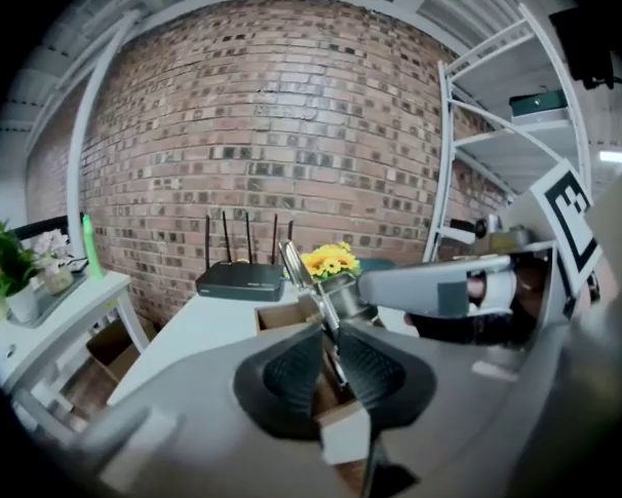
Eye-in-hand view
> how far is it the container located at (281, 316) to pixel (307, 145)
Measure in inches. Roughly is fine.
Around 23 in, point to point.
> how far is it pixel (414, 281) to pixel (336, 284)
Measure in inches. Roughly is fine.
Around 2 in, point to point.
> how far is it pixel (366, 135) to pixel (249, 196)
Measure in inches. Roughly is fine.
Around 21 in, point to point.
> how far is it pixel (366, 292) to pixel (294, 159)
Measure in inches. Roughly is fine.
Around 23 in, point to point.
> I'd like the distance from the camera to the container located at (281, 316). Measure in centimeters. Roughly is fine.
The camera is 24 cm from the container located at (281, 316).
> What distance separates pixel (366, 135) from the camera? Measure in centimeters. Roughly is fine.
Pixel (366, 135) sits about 51 cm away.
